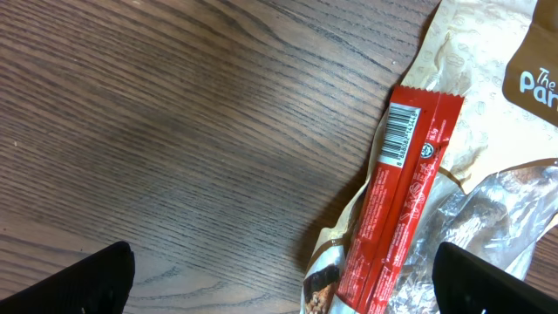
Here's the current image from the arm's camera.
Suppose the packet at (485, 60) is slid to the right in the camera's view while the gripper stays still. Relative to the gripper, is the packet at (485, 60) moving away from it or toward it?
away from it
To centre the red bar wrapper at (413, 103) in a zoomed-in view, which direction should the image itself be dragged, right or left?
left
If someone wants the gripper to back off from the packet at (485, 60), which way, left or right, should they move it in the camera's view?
left
